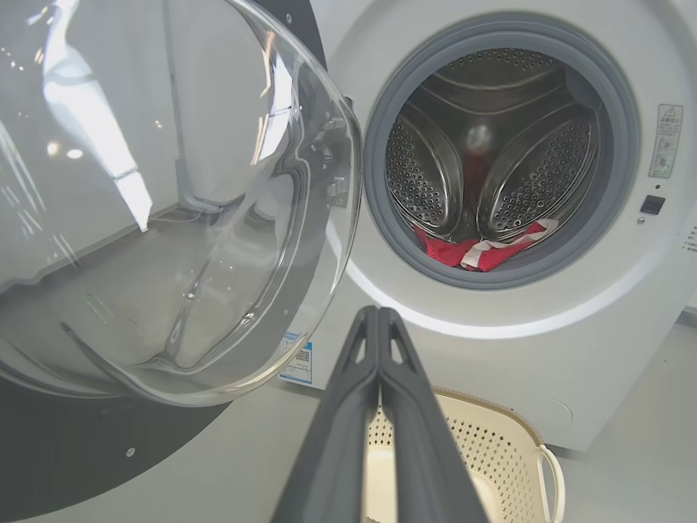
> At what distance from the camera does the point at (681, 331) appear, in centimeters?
roughly 89.7 cm
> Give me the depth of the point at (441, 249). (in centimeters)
roughly 48.4 cm
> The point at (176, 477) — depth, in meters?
roughly 0.495 m
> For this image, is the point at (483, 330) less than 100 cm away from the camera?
yes
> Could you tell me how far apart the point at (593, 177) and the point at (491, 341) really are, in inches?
roughly 9.4 in
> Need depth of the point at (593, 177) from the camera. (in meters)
roughly 0.379 m
